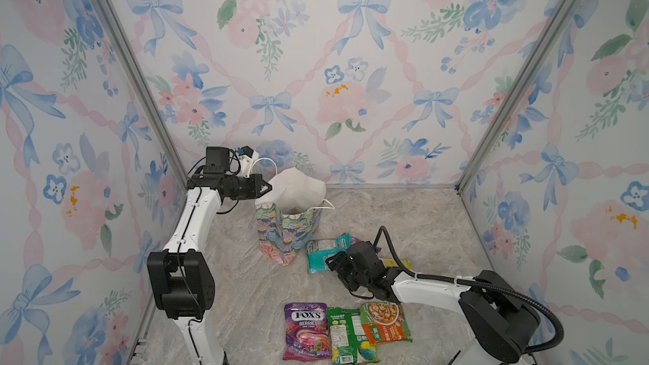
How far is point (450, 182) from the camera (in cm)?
126.4
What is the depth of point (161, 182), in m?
1.061
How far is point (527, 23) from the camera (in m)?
0.799
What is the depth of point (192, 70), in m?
0.900
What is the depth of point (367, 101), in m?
0.983
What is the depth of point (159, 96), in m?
0.955
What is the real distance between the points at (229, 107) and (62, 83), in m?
0.464
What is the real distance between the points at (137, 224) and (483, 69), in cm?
119.6
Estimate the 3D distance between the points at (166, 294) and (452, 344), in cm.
78.0
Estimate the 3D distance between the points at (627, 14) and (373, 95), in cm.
58.4
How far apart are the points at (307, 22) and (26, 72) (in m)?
0.651
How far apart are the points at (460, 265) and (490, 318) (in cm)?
58.2
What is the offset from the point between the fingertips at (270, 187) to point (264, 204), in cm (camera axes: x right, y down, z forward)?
-1.0, 5.7, -6.1
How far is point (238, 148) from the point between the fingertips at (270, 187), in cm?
15.5
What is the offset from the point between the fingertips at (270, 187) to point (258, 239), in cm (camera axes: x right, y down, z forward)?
-4.8, 16.7, 6.7
